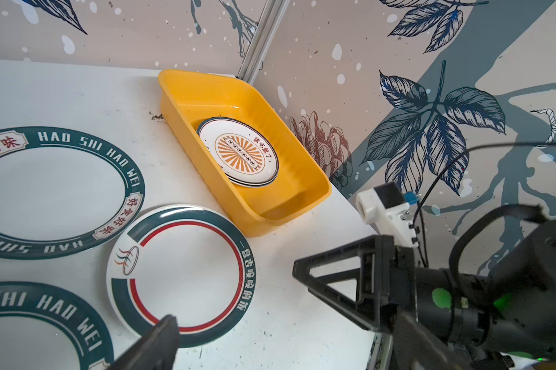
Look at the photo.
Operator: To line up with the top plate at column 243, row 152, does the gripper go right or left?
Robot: left
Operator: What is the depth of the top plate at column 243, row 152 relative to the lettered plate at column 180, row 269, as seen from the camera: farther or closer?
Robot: farther
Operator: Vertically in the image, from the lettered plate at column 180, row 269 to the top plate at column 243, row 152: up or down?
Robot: up
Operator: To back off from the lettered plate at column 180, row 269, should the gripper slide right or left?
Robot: right
